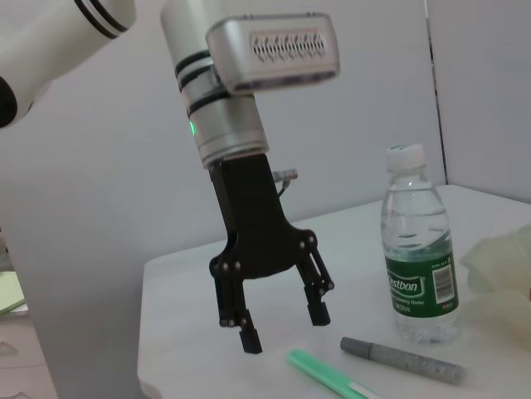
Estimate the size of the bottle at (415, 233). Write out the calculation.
Actual size ≈ 17.9 cm
Edges: (402, 146), (432, 341)
Size in pixels = √((432 - 402)² + (341 - 146)²) = 197 px
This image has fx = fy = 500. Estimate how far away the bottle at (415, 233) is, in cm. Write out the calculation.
Depth = focal length × actual size / size in pixels = 500 × 17.9 / 197 = 45.4 cm
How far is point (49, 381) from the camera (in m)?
1.492
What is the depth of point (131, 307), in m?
0.906
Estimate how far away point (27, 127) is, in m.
0.813
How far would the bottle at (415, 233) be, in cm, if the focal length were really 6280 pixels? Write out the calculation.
Depth = focal length × actual size / size in pixels = 6280 × 17.9 / 197 = 570.6 cm
